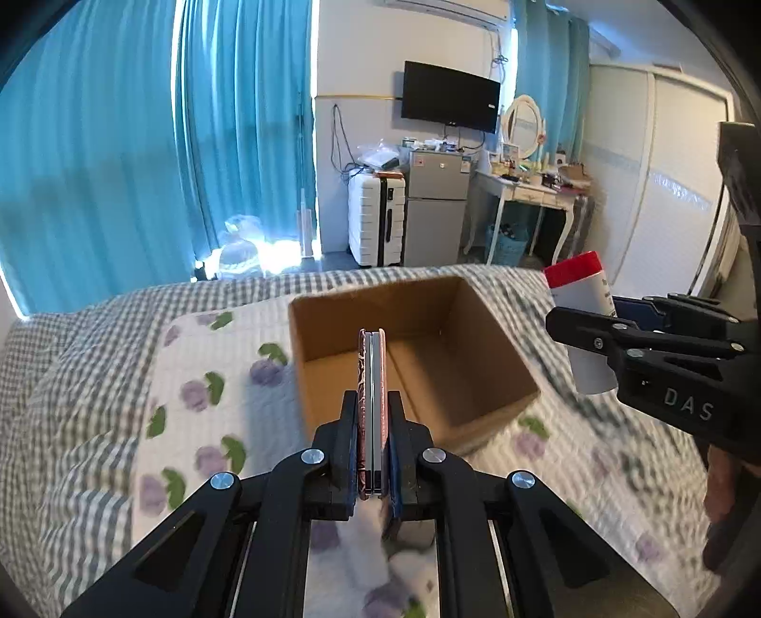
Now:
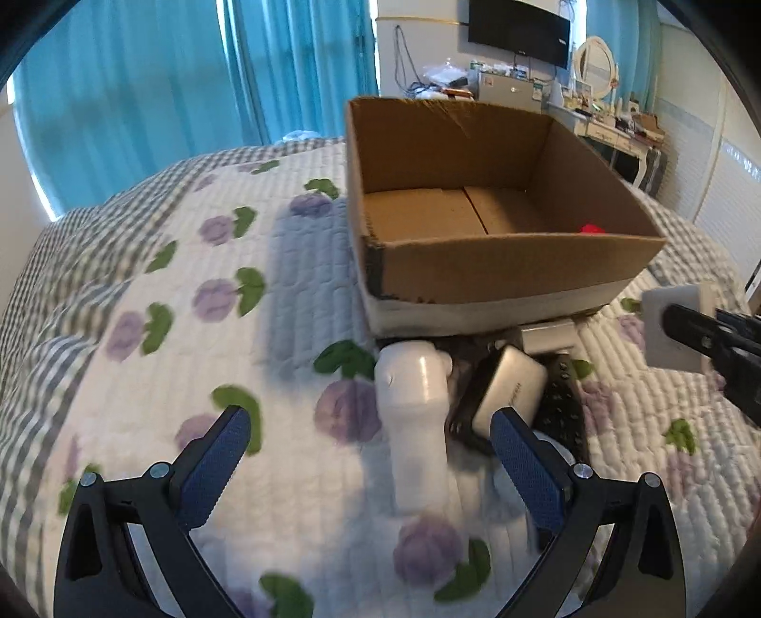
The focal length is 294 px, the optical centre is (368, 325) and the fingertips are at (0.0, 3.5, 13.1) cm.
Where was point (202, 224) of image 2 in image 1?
[181, 388]
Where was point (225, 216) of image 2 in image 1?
[198, 381]
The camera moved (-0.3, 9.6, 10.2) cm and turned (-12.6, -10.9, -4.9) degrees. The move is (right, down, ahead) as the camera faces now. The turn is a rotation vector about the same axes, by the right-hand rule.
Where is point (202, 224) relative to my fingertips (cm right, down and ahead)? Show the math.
In image 1: (181, 388)
Lens distortion: too large to triangulate
Estimated depth ≈ 26.5 cm
Right of the camera ≈ -17.8 cm
Down from the camera ≈ -10.8 cm
Offset = (right, down, depth) − fingertips = (-17.8, -10.8, 26.5) − (0.0, 3.5, 13.1) = (-17.8, -14.3, 13.4) cm
Would the fingertips close on that exact spot? no
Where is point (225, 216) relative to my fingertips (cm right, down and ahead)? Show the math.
In image 1: (198, 381)
Lens distortion: too large to triangulate
Estimated depth ≈ 27.4 cm
Right of the camera ≈ -15.4 cm
Down from the camera ≈ -11.7 cm
Offset = (right, down, depth) − fingertips = (-15.4, -11.7, 27.4) − (0.0, 3.5, 13.1) = (-15.4, -15.2, 14.3) cm
Would the fingertips close on that exact spot? no
